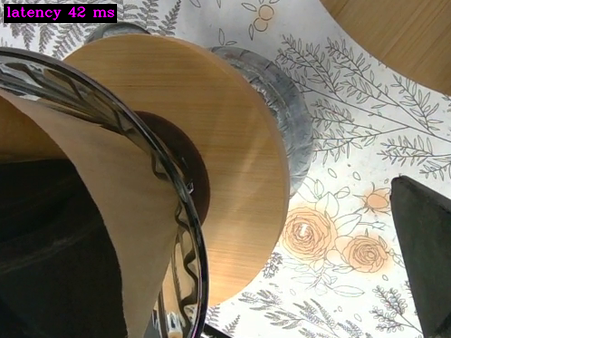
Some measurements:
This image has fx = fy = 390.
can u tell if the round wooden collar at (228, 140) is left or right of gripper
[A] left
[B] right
A
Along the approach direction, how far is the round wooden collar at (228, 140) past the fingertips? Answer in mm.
11 mm
